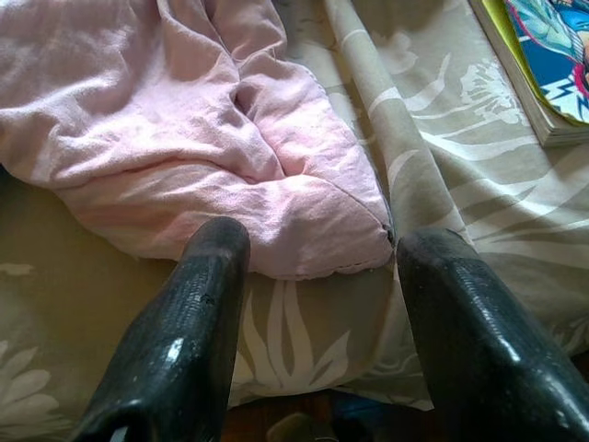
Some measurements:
Depth estimate for point 399,184, please. Answer in m.
Answer:
0.196 m
How much distance separates the camera from point 53,233 in m?
Answer:
0.191 m
does point 53,190 sit further than 0.1 m away from the lens
Answer:
Yes
Please determine whether point 347,127 is closer to the camera than point 199,204.
Answer:
No
how far away is point 20,218 from the camera in this shot
Answer in m.
Answer:
0.193 m
What depth does the camera see point 265,309 at in m?
Answer:
0.196 m
